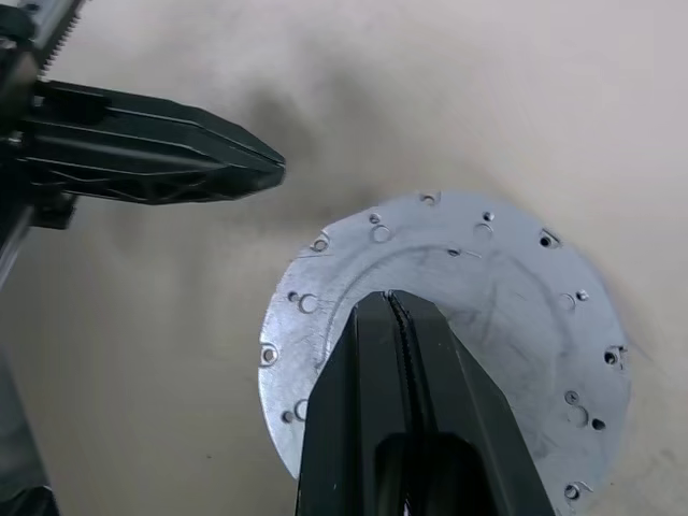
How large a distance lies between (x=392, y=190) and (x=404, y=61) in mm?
70

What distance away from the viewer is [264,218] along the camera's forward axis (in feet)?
0.581

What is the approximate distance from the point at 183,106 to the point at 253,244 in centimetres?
6.4

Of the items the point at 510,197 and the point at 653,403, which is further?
the point at 510,197

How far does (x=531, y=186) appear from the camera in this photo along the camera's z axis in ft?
0.533

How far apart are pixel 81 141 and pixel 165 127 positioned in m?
0.022

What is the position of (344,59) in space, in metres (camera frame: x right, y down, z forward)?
(0.002, -0.097, 0.205)

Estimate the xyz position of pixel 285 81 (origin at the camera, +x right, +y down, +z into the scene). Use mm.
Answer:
(-26, -87, 206)

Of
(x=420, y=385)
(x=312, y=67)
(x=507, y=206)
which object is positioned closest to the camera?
(x=420, y=385)

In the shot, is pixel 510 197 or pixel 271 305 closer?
pixel 271 305

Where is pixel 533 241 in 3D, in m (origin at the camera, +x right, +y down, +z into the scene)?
(0.049, -0.005, 0.107)

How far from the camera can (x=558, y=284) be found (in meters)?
0.104

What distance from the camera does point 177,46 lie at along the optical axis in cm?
22.8

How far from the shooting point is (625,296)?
14.3 cm

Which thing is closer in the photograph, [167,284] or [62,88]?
[62,88]

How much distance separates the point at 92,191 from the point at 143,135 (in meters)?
0.024

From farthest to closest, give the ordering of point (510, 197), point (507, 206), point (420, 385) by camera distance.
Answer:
point (510, 197) → point (507, 206) → point (420, 385)

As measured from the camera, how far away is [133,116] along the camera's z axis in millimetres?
117

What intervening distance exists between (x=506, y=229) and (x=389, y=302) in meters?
0.040

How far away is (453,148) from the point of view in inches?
6.88

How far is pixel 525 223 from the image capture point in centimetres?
10.9

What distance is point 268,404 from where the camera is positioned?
104 mm

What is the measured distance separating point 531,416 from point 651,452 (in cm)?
6.6
